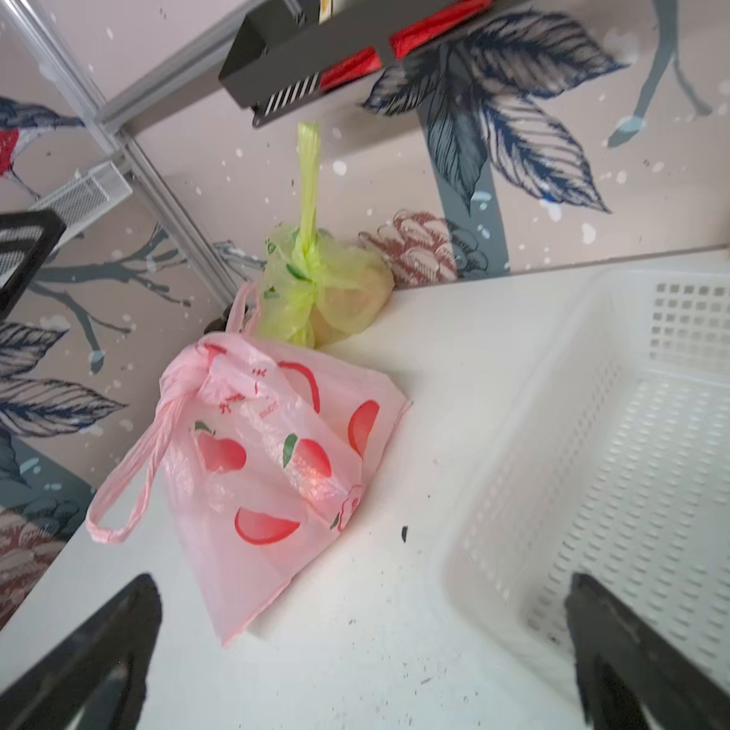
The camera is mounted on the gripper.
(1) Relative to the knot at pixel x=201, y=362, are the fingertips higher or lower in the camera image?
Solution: lower
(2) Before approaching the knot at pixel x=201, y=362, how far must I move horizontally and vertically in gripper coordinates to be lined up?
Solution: 16.1cm left, 9.7cm down
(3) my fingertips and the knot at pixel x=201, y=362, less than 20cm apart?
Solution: no
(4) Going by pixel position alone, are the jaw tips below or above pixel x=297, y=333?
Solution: below
